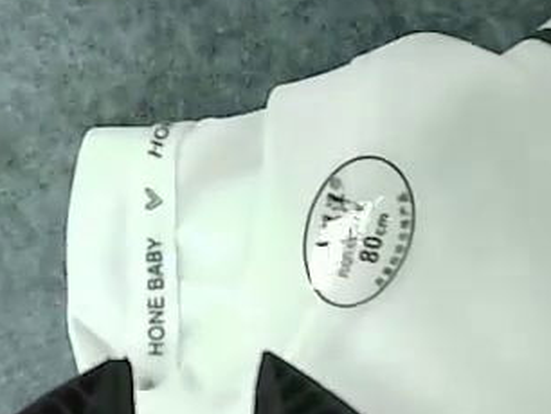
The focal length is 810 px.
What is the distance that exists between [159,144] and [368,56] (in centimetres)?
5.1

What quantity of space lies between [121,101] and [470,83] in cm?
7.8

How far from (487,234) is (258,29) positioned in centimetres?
6.9

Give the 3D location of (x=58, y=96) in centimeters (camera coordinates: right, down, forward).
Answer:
(-5.2, -2.6, 19.1)

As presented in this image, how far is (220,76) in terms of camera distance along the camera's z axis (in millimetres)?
193

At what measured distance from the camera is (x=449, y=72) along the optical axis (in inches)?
7.12

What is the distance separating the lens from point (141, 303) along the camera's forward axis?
18.4 centimetres

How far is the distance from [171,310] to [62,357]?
3.4 cm

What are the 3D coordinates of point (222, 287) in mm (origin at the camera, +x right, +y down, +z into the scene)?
(-12, 18, 183)

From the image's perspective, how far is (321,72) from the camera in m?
0.194

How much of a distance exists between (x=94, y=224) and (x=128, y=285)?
1.6 centimetres

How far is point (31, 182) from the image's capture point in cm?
19.1

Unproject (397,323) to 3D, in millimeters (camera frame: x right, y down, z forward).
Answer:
(26, 25, 177)

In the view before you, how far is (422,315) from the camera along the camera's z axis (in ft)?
0.581

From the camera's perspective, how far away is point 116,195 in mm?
186

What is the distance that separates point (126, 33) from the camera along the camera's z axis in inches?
7.51

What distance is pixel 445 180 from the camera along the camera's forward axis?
0.177 m

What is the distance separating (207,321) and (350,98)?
59 mm
